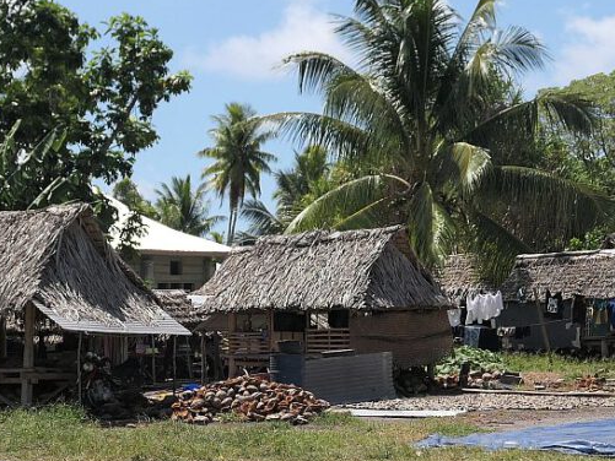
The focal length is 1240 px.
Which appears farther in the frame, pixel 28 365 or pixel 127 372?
pixel 127 372

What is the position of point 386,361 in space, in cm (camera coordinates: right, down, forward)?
(136, 226, 2151)

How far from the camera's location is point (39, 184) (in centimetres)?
3025

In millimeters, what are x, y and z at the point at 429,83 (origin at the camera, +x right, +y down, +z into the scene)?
(2807, -3395, 28631)

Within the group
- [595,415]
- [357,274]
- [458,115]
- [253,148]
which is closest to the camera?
[595,415]

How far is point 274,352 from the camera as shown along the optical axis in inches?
893

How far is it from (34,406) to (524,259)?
15.9 m

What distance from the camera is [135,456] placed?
1291 cm

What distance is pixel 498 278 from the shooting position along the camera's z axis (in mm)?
31967

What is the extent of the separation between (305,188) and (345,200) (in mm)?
22957

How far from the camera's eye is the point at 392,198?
97.2 ft

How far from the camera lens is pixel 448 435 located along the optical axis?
14.3 meters

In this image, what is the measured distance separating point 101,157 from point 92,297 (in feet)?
40.4

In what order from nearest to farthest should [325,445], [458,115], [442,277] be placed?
[325,445], [458,115], [442,277]

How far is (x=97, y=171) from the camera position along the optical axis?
3142cm

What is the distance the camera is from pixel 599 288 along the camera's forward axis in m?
29.2

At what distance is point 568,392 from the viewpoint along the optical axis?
20656 millimetres

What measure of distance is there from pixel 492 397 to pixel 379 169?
11119 mm

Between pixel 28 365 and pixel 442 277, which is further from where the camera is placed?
pixel 442 277

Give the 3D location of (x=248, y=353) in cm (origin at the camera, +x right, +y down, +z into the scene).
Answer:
(-110, 232, 2370)

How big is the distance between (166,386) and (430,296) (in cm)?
547

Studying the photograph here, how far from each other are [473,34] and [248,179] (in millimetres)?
29204

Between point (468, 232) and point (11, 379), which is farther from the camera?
point (468, 232)
